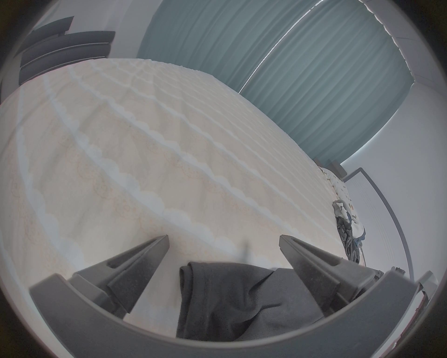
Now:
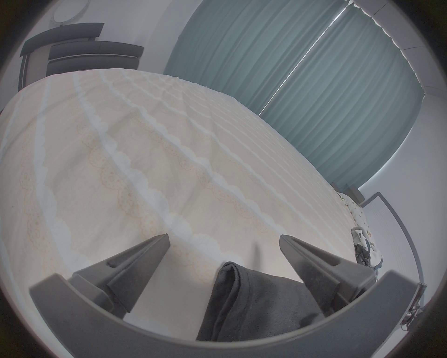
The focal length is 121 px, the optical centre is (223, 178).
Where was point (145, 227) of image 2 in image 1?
[118, 207]
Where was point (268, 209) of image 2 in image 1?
[238, 183]
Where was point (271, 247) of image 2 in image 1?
[239, 218]
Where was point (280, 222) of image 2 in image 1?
[250, 195]
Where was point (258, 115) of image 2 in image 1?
[239, 91]
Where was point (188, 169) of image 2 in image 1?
[156, 151]
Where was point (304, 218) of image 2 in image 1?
[278, 191]
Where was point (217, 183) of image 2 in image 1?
[184, 162]
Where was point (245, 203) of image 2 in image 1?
[213, 179]
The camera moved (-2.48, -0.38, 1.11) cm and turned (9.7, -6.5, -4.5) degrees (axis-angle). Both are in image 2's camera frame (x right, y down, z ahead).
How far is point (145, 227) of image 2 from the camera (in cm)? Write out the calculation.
Match in image 1: (118, 207)
Lens distortion: too large to triangulate
Depth ≈ 7.6 cm
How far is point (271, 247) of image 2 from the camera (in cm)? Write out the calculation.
Match in image 1: (239, 218)
Lens distortion: too large to triangulate
Depth ≈ 12.5 cm
